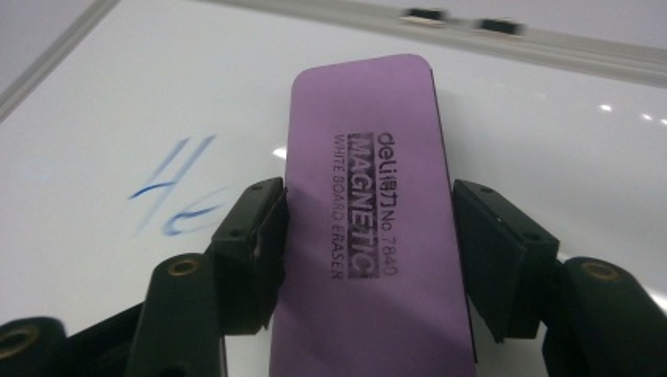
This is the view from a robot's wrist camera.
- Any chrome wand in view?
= no
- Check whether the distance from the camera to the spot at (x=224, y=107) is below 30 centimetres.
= yes
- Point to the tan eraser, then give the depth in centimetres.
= not in the image
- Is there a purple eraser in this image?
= yes
